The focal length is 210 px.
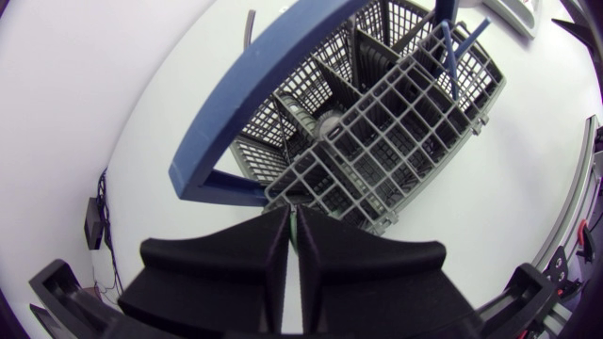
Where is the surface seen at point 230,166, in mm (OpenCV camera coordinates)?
(-99, 20, 328)

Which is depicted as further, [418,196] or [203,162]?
[418,196]

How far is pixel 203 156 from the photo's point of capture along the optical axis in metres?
0.07

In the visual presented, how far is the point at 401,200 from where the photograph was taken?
12.2 centimetres

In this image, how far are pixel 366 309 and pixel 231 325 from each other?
2.5 centimetres

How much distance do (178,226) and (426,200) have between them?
0.42m

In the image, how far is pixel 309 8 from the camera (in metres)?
0.06

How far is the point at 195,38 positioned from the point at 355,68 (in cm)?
45.3

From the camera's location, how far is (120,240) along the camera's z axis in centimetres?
47.1

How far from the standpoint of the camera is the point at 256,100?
65 millimetres

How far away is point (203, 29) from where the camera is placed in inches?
17.39

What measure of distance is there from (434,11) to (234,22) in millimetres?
413

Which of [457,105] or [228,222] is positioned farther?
[228,222]

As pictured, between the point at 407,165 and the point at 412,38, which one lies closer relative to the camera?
the point at 407,165

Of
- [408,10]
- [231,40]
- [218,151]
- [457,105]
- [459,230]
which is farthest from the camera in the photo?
[231,40]

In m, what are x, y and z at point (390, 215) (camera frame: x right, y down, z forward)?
(0.062, 0.039, 0.122)

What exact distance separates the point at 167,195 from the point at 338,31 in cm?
42.1

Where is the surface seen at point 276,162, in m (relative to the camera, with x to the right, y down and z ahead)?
(-0.019, 0.010, 0.247)

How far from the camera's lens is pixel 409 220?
0.714 ft

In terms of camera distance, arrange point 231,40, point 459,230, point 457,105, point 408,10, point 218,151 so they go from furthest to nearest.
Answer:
point 231,40, point 459,230, point 408,10, point 457,105, point 218,151

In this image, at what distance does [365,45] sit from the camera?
6.97 inches

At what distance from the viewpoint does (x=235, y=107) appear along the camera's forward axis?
6.4 centimetres

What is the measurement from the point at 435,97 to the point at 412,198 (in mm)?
77
